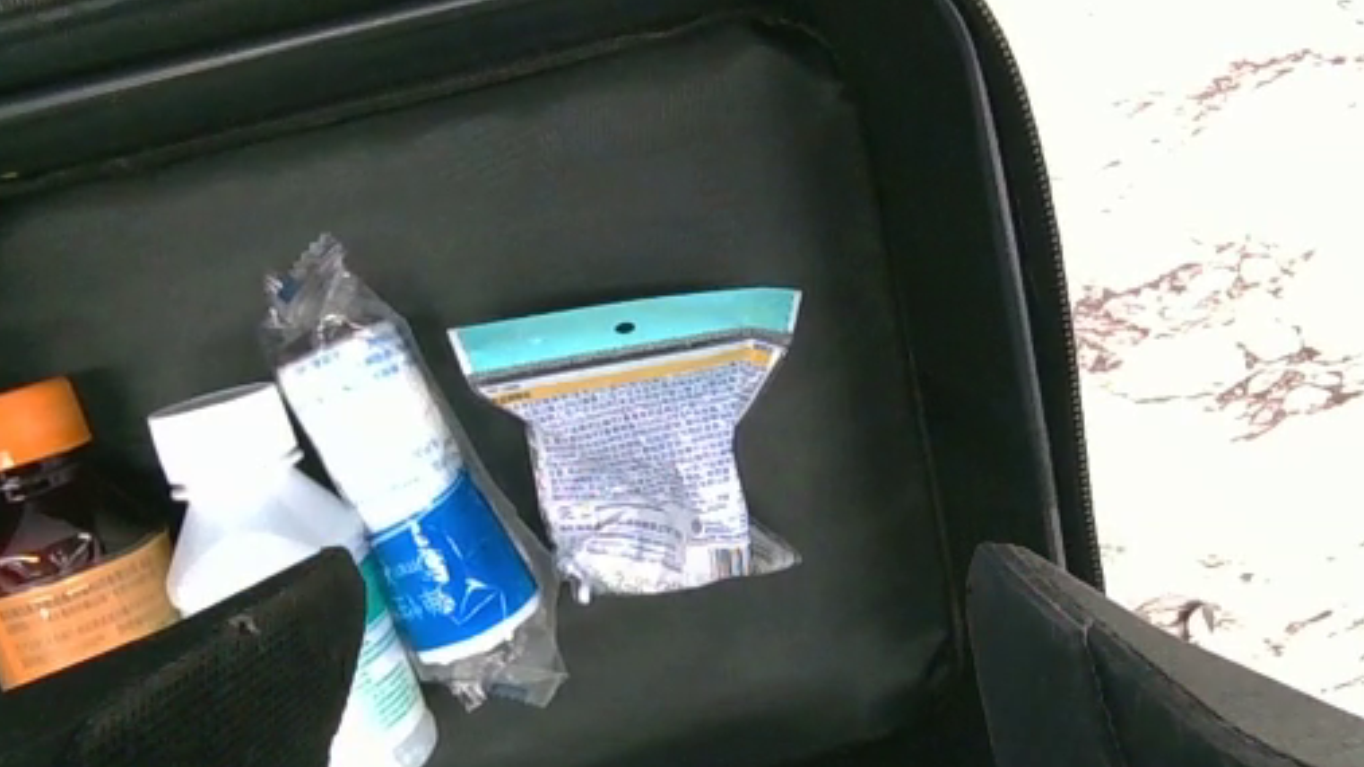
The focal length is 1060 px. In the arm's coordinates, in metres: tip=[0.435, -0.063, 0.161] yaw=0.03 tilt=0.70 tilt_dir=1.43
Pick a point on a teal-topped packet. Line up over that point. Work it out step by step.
Teal-topped packet: at (636, 450)
Where the gripper would land: (619, 436)
Offset right in the image ≈ 0.004 m
Offset up in the image ≈ -0.004 m
Image right, in the arm's axes = (cos(yaw), sin(yaw)) = (cos(0.03), sin(0.03)) = (1.000, 0.030)
Image up, in the arm's axes = (-sin(yaw), cos(yaw)) = (-0.030, 1.000)
Move = offset right × image right + offset up × image up = 0.004 × (1.000, 0.030) + (-0.004) × (-0.030, 1.000) = (0.004, -0.004) m
New position = tip + move = (0.435, -0.063) + (0.004, -0.004) = (0.439, -0.067) m
Distance to move = √(0.004² + (-0.004)²) = 0.006 m
Already lined up (within 0.02 m)? 0.006 < 0.02, so yes
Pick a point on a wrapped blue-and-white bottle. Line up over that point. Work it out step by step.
Wrapped blue-and-white bottle: at (407, 501)
Where the gripper would land: (619, 436)
Offset right in the image ≈ -0.049 m
Offset up in the image ≈ -0.014 m
Image right, in the arm's axes = (cos(yaw), sin(yaw)) = (cos(0.03), sin(0.03)) = (1.000, 0.030)
Image up, in the arm's axes = (-sin(yaw), cos(yaw)) = (-0.030, 1.000)
Move = offset right × image right + offset up × image up = -0.049 × (1.000, 0.030) + (-0.014) × (-0.030, 1.000) = (-0.049, -0.015) m
New position = tip + move = (0.435, -0.063) + (-0.049, -0.015) = (0.386, -0.078) m
Distance to move = √((-0.049)² + (-0.015)²) = 0.051 m
Already lined up (within 0.02 m)? 0.051 ≥ 0.02, so no
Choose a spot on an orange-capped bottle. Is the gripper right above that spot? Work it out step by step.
Orange-capped bottle: at (14, 547)
Where the gripper would land: (619, 436)
Offset right in the image ≈ -0.134 m
Offset up in the image ≈ -0.020 m
Image right, in the arm's axes = (cos(yaw), sin(yaw)) = (cos(0.03), sin(0.03)) = (1.000, 0.030)
Image up, in the arm's axes = (-sin(yaw), cos(yaw)) = (-0.030, 1.000)
Move = offset right × image right + offset up × image up = -0.134 × (1.000, 0.030) + (-0.020) × (-0.030, 1.000) = (-0.133, -0.024) m
New position = tip + move = (0.435, -0.063) + (-0.133, -0.024) = (0.302, -0.087) m
Distance to move = √((-0.133)² + (-0.024)²) = 0.135 m
Lined up (within 0.02 m)? 0.135 ≥ 0.02, so no
